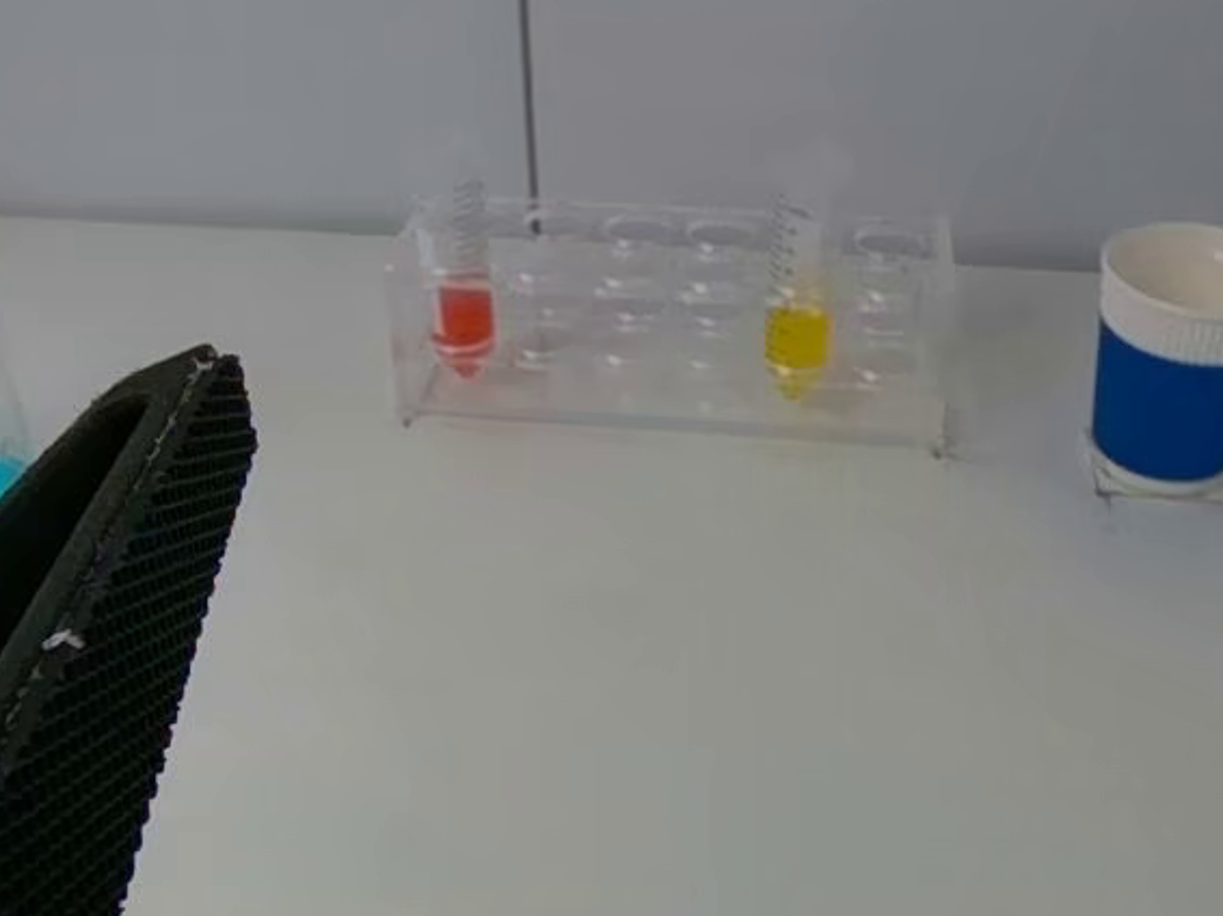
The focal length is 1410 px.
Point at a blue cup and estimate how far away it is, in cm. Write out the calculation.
Position in the image: (1204, 286)
Edge pixels: (1188, 493), (1208, 225)
Span in the image = √((1208 - 1188)² + (493 - 225)²) = 269 px
Real span ≈ 10.7 cm
Distance from the camera = focal length · real span / span in the image = 1410 · 10.7 / 269 = 56.1 cm
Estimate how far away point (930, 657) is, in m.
0.49
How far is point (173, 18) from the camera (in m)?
0.72
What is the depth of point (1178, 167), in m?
0.71
